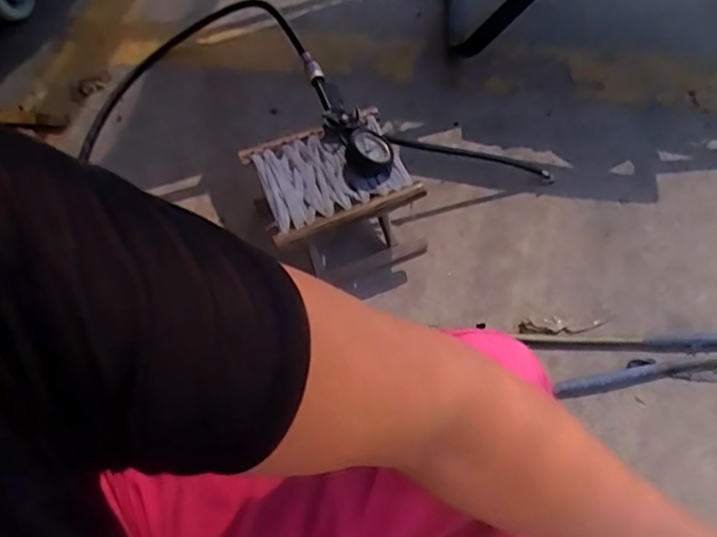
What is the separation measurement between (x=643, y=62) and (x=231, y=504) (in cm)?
114.8

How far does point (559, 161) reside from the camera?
108.1cm

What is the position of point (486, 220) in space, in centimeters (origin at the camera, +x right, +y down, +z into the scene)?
(22.4, -8.3, 102.1)

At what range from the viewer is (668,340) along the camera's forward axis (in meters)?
0.89

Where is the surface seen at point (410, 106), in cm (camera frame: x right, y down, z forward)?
(10.5, -32.3, 118.0)

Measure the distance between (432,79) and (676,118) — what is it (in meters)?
0.48

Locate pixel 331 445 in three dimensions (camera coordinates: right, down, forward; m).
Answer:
(-0.011, 0.075, 0.250)

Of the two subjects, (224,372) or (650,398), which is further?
(650,398)

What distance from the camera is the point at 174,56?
134.4cm

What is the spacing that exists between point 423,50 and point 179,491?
42.83 inches

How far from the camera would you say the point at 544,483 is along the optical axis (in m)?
0.31

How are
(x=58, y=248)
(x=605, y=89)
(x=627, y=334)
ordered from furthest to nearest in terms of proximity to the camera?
(x=605, y=89) > (x=627, y=334) > (x=58, y=248)

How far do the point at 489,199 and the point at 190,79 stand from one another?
675 mm

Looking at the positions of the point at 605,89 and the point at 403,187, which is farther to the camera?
the point at 605,89

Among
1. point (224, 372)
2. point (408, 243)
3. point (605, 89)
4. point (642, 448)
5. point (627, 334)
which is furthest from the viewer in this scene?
point (605, 89)

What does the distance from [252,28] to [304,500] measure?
3.936 feet

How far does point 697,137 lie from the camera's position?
1.09 metres

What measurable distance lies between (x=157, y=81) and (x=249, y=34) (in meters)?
0.24

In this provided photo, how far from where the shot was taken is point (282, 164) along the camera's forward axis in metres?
0.94

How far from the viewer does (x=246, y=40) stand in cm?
137.0

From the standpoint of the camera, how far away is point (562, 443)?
306 millimetres

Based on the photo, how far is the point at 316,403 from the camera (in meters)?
0.23

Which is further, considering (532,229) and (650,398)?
(532,229)
